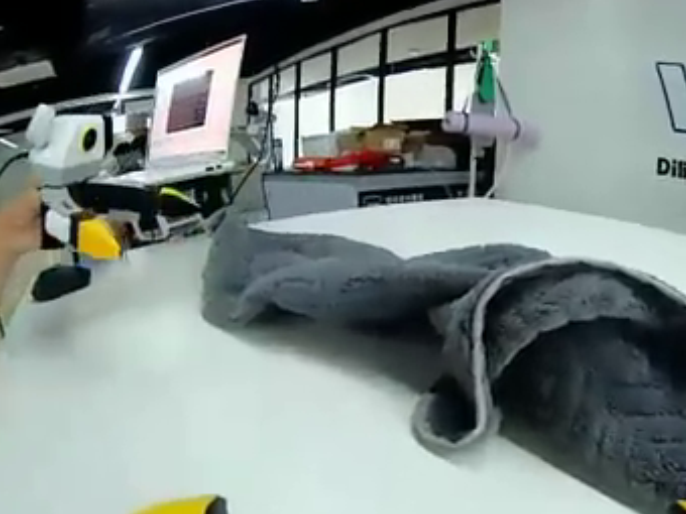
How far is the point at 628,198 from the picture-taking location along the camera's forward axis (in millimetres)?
2142

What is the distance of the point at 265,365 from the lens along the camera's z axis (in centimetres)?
29.0

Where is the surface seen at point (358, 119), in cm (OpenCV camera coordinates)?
(12.4, -166.8, 500.0)

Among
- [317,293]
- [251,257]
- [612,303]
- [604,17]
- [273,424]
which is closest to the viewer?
[612,303]

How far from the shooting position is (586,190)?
91.51 inches

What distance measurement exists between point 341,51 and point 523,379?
5.61 metres

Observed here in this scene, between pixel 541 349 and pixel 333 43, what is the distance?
224.57 inches

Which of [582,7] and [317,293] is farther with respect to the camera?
[582,7]

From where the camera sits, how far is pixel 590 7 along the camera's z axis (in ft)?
6.64

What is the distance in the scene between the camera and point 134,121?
609.8cm

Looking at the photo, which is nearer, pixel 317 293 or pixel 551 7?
pixel 317 293

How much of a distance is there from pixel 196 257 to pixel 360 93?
4725 millimetres

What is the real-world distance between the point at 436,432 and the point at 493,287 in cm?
8.0

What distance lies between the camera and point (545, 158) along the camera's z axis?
8.131ft

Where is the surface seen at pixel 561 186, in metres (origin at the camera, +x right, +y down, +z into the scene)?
(1.369, -0.485, 2.431)

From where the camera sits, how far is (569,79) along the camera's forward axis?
2257 mm

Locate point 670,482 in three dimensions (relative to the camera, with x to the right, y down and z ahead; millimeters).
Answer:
(131, 93, 117)

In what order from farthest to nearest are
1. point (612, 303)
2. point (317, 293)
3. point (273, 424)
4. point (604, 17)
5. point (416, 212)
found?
1. point (604, 17)
2. point (416, 212)
3. point (317, 293)
4. point (273, 424)
5. point (612, 303)

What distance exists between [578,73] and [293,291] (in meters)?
2.69

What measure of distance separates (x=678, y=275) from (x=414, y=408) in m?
0.46

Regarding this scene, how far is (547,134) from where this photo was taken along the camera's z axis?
8.009 feet

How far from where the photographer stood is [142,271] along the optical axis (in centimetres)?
57.7

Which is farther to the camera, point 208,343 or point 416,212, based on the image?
point 416,212
